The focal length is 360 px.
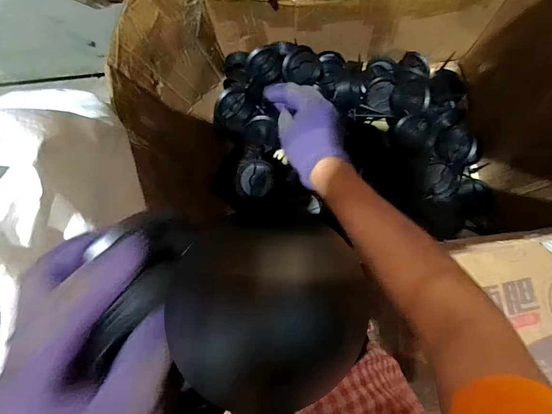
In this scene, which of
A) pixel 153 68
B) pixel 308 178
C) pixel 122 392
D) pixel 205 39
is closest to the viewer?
pixel 122 392

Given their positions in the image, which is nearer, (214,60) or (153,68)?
(153,68)

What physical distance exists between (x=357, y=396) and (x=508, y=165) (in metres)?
0.532

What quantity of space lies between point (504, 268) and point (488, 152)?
0.242 metres

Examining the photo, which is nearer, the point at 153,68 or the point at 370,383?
the point at 370,383

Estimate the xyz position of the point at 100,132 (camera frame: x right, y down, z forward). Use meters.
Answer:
(-0.163, -0.073, 0.352)

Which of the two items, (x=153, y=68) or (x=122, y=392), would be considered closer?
(x=122, y=392)

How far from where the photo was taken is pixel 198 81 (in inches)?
27.41

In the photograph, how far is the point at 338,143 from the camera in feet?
1.245

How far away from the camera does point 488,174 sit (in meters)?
0.696

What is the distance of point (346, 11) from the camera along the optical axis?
1.954 ft

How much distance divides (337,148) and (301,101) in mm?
64

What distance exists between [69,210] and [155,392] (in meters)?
0.152

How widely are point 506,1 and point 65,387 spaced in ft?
2.555

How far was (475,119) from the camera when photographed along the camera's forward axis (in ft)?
2.385

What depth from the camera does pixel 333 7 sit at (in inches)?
23.01

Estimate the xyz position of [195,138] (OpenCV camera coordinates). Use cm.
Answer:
(-15.6, -13.9, 72.2)

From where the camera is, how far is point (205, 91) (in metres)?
0.733

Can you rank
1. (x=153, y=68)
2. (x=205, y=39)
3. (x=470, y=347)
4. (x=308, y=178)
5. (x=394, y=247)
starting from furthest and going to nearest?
(x=205, y=39), (x=153, y=68), (x=308, y=178), (x=394, y=247), (x=470, y=347)

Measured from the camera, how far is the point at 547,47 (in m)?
0.514

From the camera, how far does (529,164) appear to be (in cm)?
58.7

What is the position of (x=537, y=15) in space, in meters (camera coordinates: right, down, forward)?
(0.437, -0.320, 0.526)

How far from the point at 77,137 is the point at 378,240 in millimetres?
279
